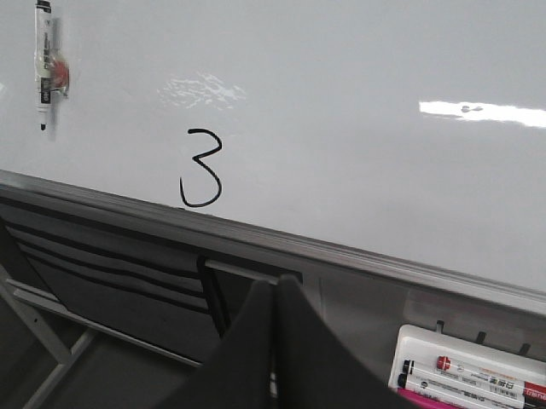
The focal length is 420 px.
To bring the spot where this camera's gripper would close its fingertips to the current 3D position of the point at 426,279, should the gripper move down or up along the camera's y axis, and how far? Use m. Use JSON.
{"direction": "down", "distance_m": 0.037}

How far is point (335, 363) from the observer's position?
73 mm

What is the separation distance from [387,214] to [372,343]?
0.225 meters

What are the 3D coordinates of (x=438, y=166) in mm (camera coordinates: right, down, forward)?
(127, -23, 331)

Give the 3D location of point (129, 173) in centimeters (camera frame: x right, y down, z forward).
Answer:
(-16.0, -2.4, 45.6)

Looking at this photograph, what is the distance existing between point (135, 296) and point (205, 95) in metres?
0.389

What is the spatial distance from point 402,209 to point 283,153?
0.115m

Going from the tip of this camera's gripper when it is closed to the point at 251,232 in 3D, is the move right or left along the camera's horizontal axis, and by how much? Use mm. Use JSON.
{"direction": "left", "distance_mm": 25}

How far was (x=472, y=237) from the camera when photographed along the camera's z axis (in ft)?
1.085

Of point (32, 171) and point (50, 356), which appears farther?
point (50, 356)

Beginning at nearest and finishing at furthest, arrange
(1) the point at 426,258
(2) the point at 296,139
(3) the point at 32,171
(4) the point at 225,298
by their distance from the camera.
(1) the point at 426,258, (2) the point at 296,139, (3) the point at 32,171, (4) the point at 225,298

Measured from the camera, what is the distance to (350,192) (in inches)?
14.28

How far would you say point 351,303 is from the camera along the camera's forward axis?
469 millimetres

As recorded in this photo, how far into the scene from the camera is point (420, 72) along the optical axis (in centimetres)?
32.5

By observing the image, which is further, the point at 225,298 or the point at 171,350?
the point at 171,350

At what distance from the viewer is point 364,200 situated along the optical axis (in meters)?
0.359

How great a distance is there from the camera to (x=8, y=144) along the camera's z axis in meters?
0.522

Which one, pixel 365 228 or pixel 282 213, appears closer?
pixel 365 228

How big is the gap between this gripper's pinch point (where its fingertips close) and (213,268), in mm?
439

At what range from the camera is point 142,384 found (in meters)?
1.174

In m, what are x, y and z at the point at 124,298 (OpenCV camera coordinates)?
(-0.247, 0.167, 0.681)

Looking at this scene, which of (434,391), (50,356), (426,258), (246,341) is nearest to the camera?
(246,341)

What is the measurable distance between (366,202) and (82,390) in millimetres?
1164

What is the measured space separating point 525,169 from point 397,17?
0.488 feet

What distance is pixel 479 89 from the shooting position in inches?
12.23

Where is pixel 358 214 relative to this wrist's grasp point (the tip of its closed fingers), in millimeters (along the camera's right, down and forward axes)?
(71, -15, 246)

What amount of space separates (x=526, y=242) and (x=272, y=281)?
0.277 m
